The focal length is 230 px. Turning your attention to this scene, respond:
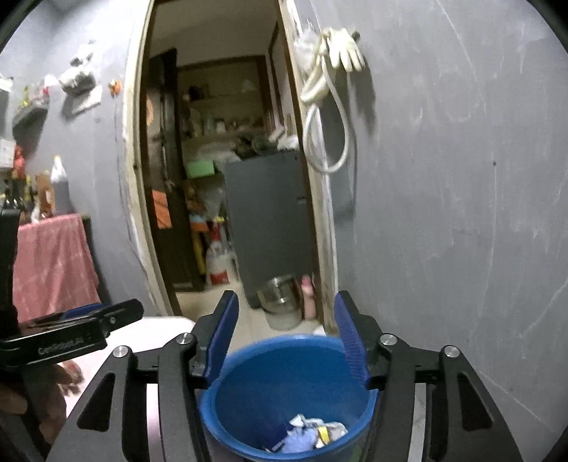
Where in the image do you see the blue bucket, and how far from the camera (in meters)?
[285,392], 0.387 meters

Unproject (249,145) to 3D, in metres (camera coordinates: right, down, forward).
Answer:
(-0.202, -0.506, 1.261)

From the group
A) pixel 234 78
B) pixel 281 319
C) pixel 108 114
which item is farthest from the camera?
pixel 234 78

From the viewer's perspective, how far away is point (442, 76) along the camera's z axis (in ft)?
0.98

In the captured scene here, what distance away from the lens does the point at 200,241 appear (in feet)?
5.55

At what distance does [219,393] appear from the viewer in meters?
0.28

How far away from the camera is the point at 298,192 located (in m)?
1.21

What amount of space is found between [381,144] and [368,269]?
454mm

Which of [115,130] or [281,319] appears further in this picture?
[281,319]

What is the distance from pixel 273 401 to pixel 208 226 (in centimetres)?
151.0

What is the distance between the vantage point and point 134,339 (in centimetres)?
29.2

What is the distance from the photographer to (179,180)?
1.51 metres

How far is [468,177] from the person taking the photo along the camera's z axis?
32.4cm

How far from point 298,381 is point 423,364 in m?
0.41

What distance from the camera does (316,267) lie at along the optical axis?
3.218ft

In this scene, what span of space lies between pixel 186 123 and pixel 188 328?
6.500 ft

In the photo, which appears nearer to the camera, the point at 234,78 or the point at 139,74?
the point at 139,74

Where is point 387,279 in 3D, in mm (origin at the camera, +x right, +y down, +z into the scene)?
(344, 160, 686)
